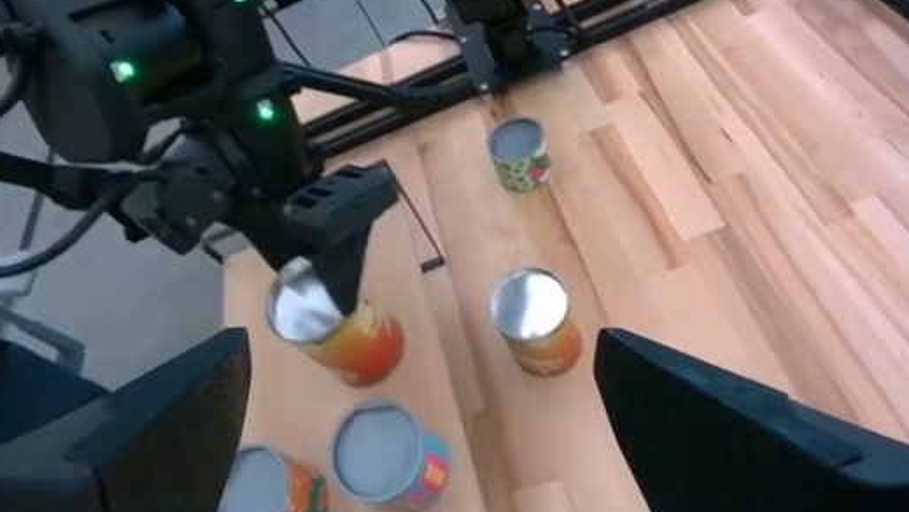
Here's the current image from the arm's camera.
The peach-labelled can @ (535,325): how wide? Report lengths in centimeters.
5.7 centimeters
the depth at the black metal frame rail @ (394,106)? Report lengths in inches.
30.2 inches
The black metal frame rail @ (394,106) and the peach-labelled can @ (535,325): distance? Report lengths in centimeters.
40.7 centimeters
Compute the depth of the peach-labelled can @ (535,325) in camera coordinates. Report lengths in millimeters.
469 millimeters
